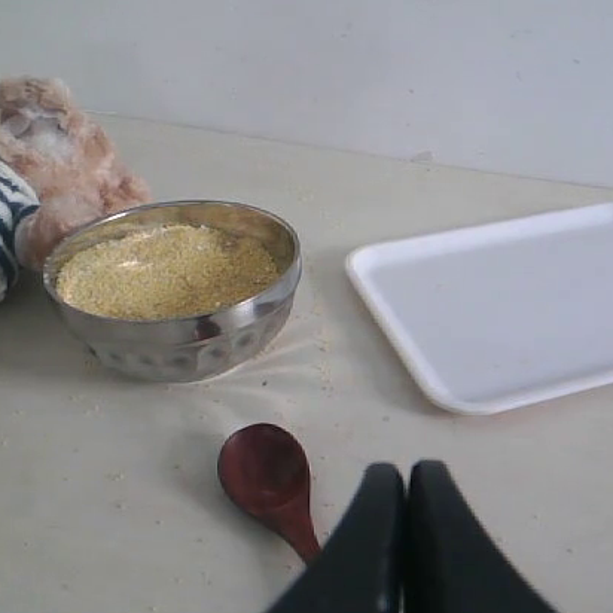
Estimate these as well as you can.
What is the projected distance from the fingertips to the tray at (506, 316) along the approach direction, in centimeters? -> Still 35.1 cm.
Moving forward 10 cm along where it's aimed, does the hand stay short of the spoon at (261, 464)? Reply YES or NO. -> YES
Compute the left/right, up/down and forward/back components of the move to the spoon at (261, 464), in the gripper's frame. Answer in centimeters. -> It's 7.1 cm left, 12.1 cm down and 21.1 cm forward.
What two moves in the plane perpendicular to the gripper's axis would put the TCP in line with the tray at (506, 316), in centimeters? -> Aligning the claw with the tray at (506, 316) in the gripper frame takes 6.7 cm right and 9.6 cm down.
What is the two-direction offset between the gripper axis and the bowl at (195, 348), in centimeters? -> In the gripper frame, pointing the fingers straight at the bowl at (195, 348) calls for a shift of 10.7 cm left and 7.3 cm down.
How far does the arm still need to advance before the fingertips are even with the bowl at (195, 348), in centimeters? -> Looks like 24.5 cm.
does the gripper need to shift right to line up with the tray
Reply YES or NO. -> YES
